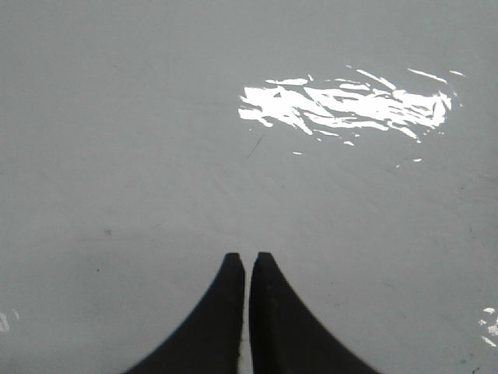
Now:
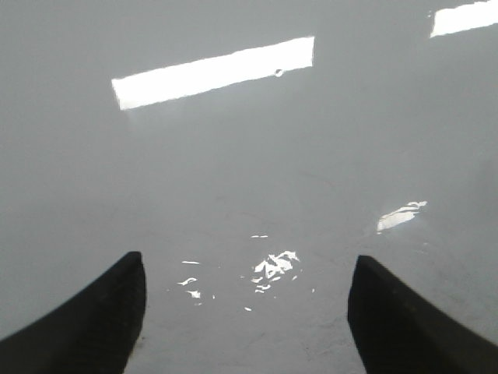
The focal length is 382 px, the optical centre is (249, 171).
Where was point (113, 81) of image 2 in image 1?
out of view
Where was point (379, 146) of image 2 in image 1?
out of view
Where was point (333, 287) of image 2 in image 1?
out of view
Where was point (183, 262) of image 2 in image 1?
[360, 73]
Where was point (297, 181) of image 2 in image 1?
[486, 48]
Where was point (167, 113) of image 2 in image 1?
out of view
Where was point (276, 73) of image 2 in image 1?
out of view
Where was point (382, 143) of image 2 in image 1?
out of view
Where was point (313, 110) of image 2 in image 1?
out of view
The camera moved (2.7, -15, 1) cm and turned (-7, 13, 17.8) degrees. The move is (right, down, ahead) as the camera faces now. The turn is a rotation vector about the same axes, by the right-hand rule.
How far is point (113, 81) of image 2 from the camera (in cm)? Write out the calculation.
In image 1: out of view, so can't triangulate
Depth by eye ≈ 23.5 cm
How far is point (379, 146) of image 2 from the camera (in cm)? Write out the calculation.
In image 1: out of view, so can't triangulate
Depth by eye ≈ 26.7 cm
